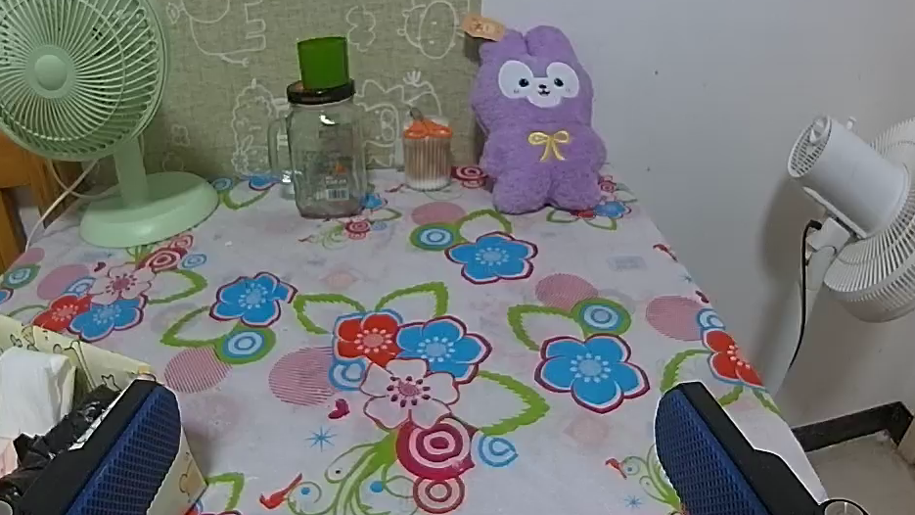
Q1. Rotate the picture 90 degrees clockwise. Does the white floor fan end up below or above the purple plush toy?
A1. below

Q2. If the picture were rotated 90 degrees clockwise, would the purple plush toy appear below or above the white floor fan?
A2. above

